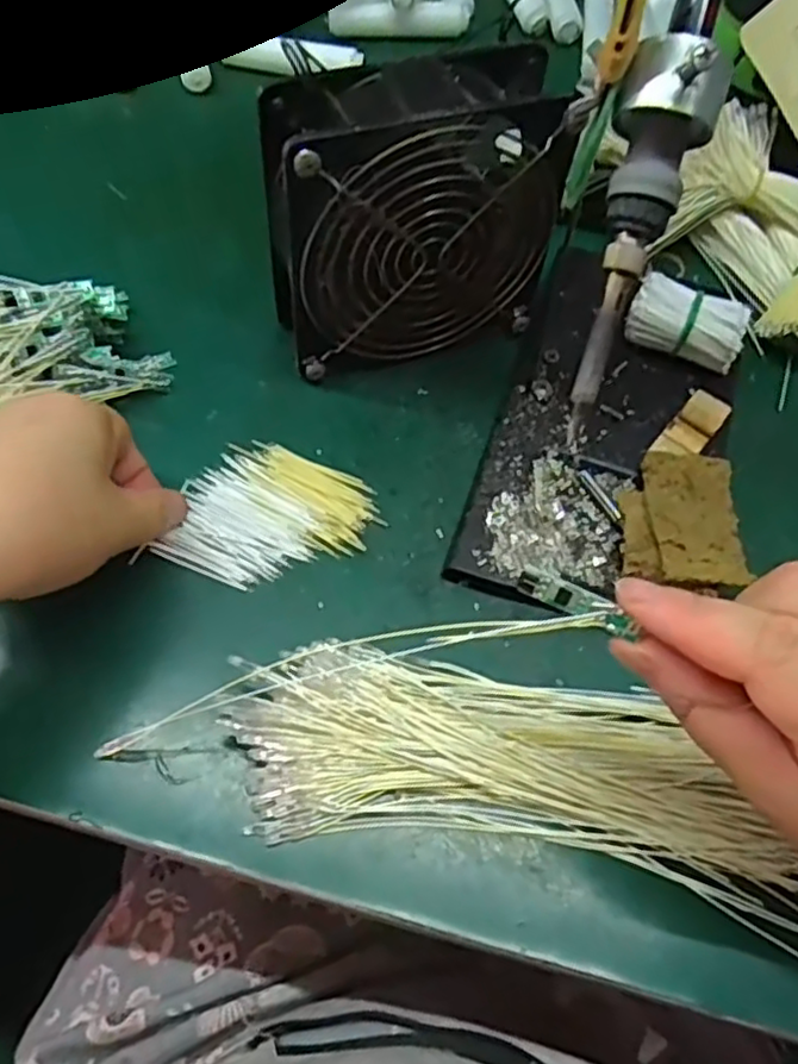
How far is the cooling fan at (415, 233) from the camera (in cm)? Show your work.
Opposite edges: (415, 57), (415, 357)
Physical span ~ 13.1 cm
Span in pixels = 357 - 57 = 300 px
Focal length ~ 780 px
Distance from the camera = focal length * physical span / span in pixels = 780 * 13.1 / 300 = 34.1 cm
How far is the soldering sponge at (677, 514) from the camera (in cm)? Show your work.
Opposite edges: (687, 454), (687, 589)
Physical span ~ 5.6 cm
Span in pixels = 589 - 454 = 135 px
Distance from the camera = focal length * physical span / span in pixels = 780 * 5.6 / 135 = 32.4 cm
